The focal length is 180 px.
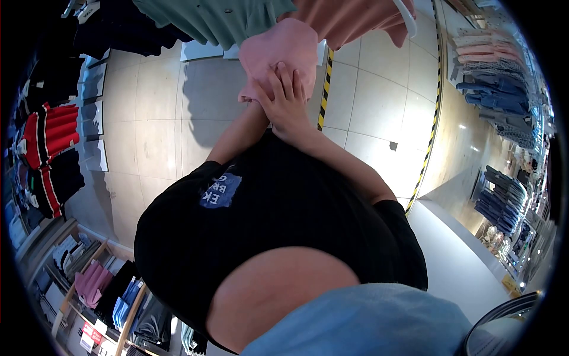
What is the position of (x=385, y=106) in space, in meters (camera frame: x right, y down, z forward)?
(0.894, -0.646, 1.307)

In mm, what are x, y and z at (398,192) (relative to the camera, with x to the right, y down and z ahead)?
(1165, 115, 1581)

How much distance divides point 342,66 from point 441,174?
152.1cm

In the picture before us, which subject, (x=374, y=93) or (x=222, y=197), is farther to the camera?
(x=374, y=93)

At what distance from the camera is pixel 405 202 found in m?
1.590

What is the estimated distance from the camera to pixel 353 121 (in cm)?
137.3

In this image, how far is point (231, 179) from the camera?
268mm

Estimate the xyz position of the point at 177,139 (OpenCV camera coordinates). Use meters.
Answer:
(-0.868, -0.340, 1.293)

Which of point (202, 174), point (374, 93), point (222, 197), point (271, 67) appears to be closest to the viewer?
point (222, 197)

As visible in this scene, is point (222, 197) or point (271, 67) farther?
point (271, 67)

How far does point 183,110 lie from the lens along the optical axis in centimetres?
119.3

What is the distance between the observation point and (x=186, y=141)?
131.2 centimetres

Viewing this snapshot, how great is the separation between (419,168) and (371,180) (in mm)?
1659

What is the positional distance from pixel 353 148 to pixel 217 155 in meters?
1.347

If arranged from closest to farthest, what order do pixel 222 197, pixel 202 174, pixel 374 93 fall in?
pixel 222 197
pixel 202 174
pixel 374 93

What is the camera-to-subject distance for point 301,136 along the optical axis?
1.193 feet

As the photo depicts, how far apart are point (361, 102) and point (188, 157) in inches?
59.22

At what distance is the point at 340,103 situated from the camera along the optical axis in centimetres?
130.0

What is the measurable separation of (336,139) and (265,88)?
1.186 m

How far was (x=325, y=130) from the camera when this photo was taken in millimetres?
1386

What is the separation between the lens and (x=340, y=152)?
39.1 cm

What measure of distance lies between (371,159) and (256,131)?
1414mm
